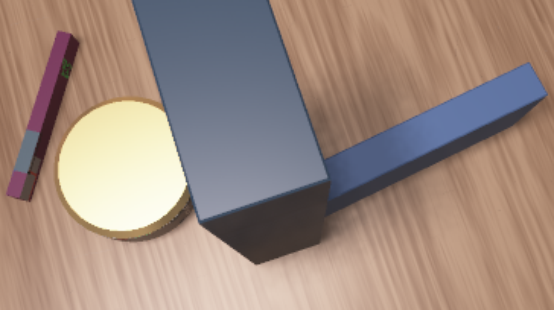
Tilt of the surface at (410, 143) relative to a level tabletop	0 deg
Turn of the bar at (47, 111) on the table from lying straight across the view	77 deg
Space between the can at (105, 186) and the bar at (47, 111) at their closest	18 mm
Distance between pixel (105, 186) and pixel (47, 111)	68 mm
